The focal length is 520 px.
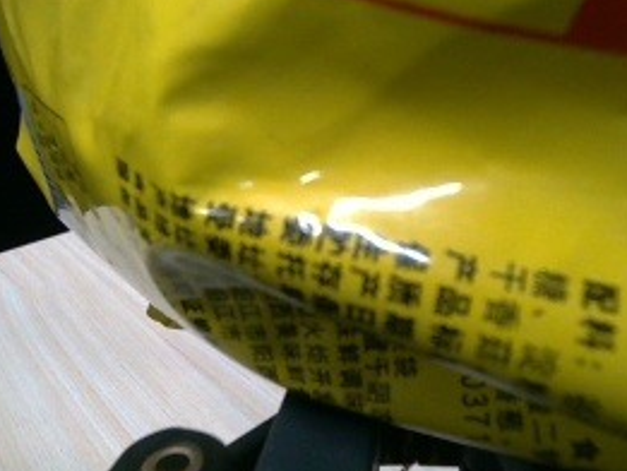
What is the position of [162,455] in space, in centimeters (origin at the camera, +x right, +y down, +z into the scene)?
(-1.9, 2.7, 6.6)

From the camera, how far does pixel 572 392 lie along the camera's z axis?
0.05 m

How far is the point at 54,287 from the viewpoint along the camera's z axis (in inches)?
14.29

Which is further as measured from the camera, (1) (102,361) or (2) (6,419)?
(1) (102,361)

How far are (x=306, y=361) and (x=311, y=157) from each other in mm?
25

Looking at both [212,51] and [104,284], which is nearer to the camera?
[212,51]

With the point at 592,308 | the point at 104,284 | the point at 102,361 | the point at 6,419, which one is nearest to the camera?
the point at 592,308

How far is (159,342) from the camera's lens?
30.4 centimetres

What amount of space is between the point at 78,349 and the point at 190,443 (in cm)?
26.5

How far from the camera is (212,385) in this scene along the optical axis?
0.884 ft

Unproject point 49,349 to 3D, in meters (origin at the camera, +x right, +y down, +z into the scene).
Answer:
(-0.149, 0.065, 0.303)

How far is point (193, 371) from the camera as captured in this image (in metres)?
0.28

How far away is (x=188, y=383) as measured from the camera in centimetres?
27.3

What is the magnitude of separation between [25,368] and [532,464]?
0.969ft

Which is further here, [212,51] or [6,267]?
[6,267]

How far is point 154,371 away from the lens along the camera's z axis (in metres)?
0.28

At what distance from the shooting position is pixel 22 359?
296 mm

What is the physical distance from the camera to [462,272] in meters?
0.05

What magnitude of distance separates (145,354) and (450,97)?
0.912 ft

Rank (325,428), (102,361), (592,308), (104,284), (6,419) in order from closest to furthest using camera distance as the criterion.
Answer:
1. (592,308)
2. (325,428)
3. (6,419)
4. (102,361)
5. (104,284)

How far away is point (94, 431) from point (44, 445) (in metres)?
0.02

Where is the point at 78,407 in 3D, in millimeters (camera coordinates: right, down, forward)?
(-115, 84, 261)

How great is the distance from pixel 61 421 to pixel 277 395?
102 mm
